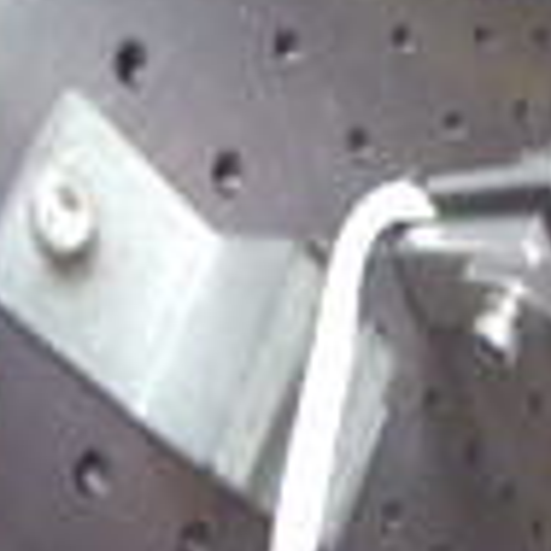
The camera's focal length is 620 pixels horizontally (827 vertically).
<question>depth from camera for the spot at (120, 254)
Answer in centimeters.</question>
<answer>Somewhere near 10 centimeters.</answer>
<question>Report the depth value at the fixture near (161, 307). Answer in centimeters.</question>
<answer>That's 10 centimeters.</answer>
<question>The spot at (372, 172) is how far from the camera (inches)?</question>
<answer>Looks like 5 inches.</answer>
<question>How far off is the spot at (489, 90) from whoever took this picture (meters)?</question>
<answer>Maybe 0.16 meters.</answer>
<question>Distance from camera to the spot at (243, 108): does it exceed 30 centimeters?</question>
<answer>No.</answer>
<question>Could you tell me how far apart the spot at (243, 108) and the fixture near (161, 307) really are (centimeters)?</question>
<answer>About 3 centimeters.</answer>
